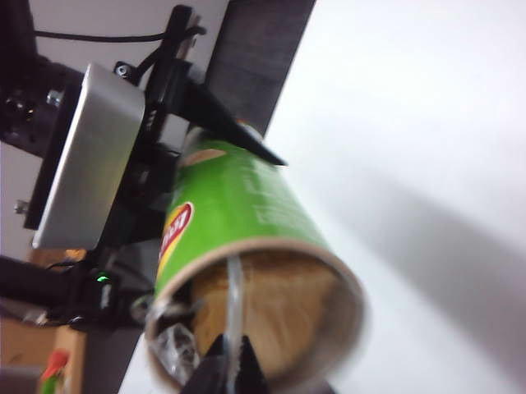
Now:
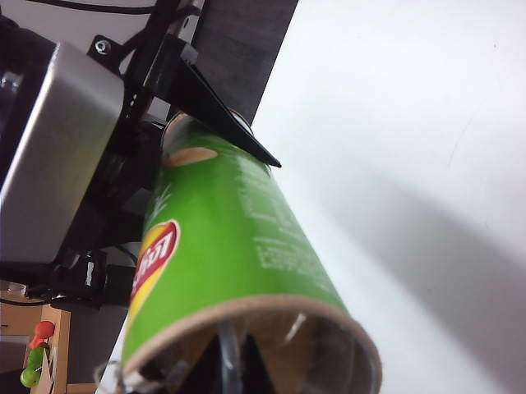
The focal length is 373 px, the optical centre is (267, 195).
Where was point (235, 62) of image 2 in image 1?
[247, 91]
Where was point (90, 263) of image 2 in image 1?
[108, 285]
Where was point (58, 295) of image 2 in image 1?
[76, 317]
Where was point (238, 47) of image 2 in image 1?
[250, 77]
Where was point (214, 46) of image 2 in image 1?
[227, 76]
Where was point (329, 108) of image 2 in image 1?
[329, 133]
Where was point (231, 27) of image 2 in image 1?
[243, 58]
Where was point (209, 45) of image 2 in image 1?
[223, 76]
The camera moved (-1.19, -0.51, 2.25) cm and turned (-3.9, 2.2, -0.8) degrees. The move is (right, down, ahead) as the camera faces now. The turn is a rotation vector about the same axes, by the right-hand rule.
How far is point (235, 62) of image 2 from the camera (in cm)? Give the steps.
Match in image 1: (247, 91)
Lens distortion: small
Without the rotation = (247, 91) rotated by (3.9, -2.2, 0.8) degrees = (234, 62)
Shift in x = 234 − 235 = -1 px, too small to triangulate
Estimated depth ≈ 220.0 cm
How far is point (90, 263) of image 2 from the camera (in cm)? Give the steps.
Match in image 1: (108, 285)
Lens distortion: small
Without the rotation = (108, 285) rotated by (3.9, -2.2, 0.8) degrees = (92, 258)
Shift in y = 258 − 263 = -5 px, too small to triangulate
Estimated depth ≈ 50.5 cm
